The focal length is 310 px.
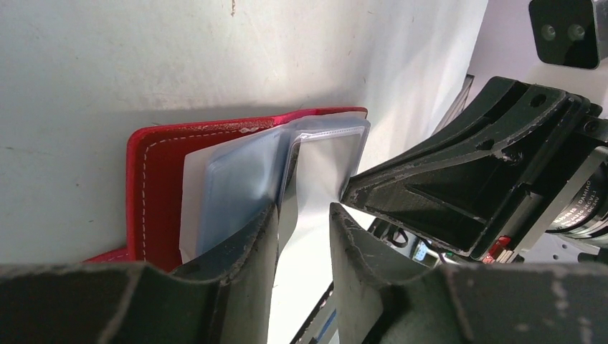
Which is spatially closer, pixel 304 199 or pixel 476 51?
pixel 304 199

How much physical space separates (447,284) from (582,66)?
210mm

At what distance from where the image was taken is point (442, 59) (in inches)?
13.87

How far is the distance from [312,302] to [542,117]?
237 millimetres

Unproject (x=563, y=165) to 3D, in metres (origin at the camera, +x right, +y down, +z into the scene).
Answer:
(0.135, -0.004, 0.160)

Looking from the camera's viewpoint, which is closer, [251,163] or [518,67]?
[251,163]

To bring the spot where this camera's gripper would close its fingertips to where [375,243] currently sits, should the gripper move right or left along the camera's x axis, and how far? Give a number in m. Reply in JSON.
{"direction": "right", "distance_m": 0.023}

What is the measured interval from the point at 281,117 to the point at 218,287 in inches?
4.03

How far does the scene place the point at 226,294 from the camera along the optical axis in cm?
5.2

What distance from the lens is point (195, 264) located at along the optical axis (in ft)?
0.253

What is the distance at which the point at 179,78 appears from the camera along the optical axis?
93 millimetres

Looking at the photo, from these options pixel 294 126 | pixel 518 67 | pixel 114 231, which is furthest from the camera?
pixel 518 67

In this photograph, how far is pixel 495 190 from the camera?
6.83 inches

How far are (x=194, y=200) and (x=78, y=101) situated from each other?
0.046 meters

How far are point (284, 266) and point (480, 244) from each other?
122 mm

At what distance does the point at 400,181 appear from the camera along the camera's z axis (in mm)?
177

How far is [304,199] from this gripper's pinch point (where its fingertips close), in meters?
0.020

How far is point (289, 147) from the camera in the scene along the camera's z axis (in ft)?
0.463

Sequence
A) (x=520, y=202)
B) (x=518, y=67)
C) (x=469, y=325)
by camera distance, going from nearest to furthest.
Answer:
1. (x=469, y=325)
2. (x=520, y=202)
3. (x=518, y=67)

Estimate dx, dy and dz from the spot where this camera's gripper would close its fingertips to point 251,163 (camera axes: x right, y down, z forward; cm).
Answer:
(-2.0, -2.2, -2.7)

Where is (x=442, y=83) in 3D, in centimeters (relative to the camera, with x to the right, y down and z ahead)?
(17.9, -11.7, 40.0)

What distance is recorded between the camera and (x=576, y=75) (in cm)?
17.5

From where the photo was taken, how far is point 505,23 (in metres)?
0.510

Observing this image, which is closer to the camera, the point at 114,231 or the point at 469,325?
the point at 469,325

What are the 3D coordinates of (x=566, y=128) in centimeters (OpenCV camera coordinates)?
(13.2, -2.3, 15.4)

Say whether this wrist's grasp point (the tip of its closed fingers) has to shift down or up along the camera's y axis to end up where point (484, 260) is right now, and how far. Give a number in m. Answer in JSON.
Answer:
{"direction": "down", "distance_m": 0.034}

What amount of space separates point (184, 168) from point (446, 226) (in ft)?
0.514
